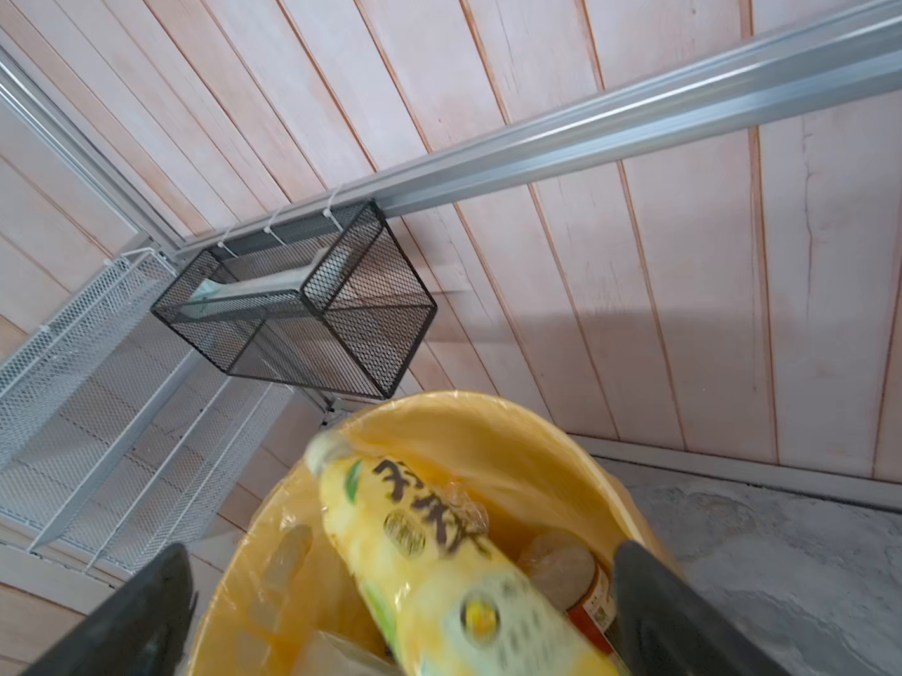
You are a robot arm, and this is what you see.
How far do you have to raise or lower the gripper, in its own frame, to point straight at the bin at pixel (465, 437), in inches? Down by 4.5 in.
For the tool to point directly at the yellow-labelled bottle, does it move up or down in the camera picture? Down.
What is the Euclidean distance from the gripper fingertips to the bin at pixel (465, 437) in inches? Around 8.4 in.
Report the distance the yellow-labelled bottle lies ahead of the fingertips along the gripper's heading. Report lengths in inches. Around 1.4 in.
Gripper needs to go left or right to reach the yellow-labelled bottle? Right.
